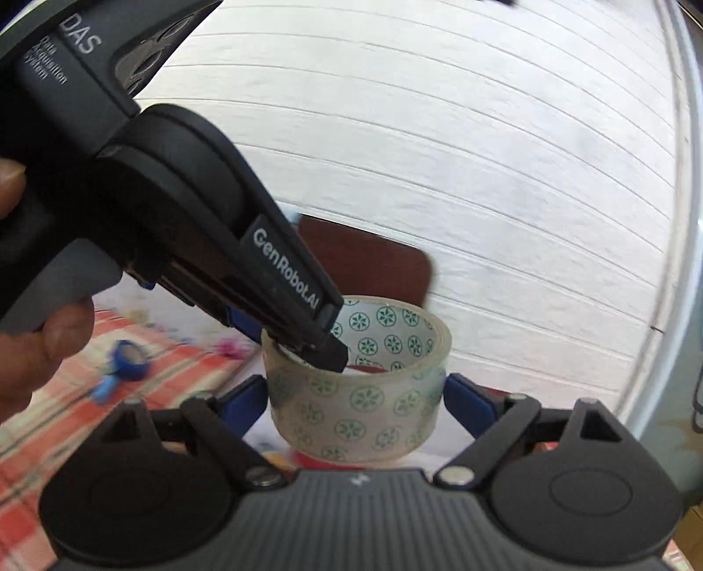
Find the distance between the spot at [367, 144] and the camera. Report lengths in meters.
0.425

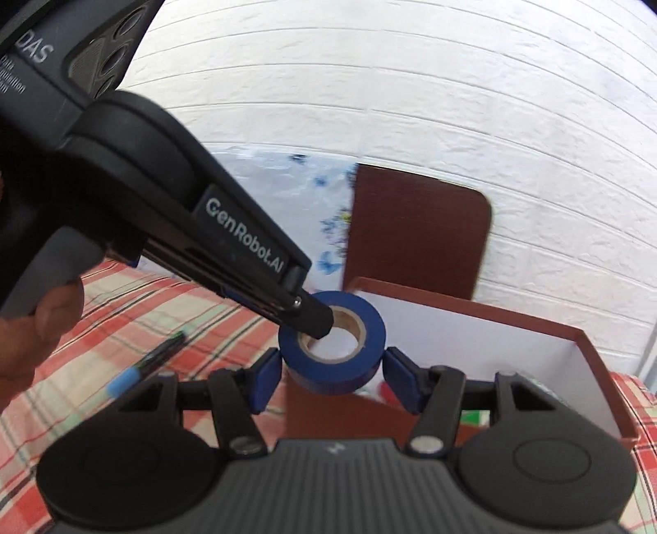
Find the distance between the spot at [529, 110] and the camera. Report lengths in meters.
0.330

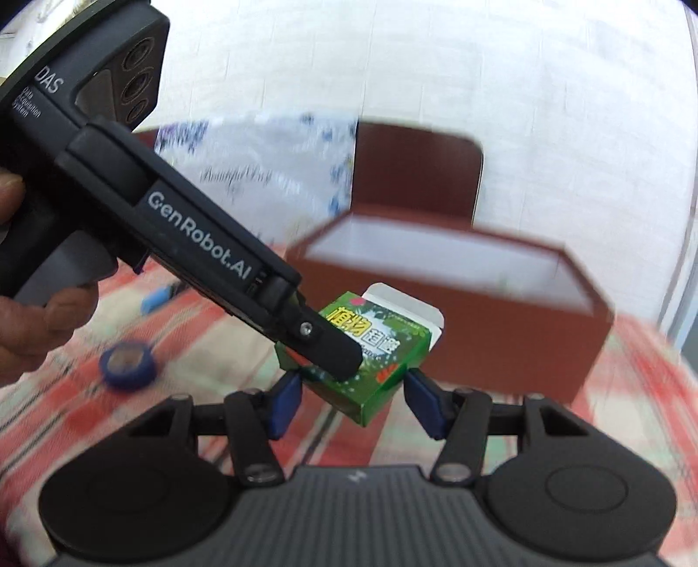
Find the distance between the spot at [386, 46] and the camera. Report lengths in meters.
0.399

